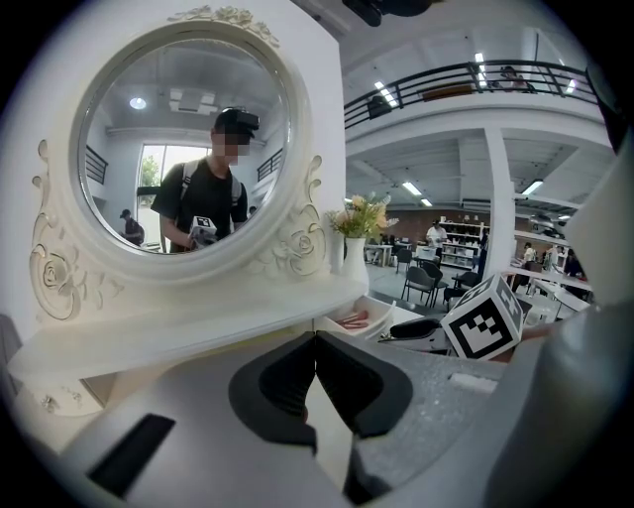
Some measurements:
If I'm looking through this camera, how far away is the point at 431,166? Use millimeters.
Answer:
Approximately 2439 millimeters.
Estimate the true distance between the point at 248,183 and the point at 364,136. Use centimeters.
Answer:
I get 273.5 centimeters.
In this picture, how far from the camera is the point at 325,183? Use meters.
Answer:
I'd estimate 0.400 meters.
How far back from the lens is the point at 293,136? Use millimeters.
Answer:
The camera is 293 millimeters from the point at 293,136.
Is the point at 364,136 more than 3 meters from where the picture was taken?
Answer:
No
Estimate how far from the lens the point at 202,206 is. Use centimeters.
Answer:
About 22.3 centimeters from the camera.
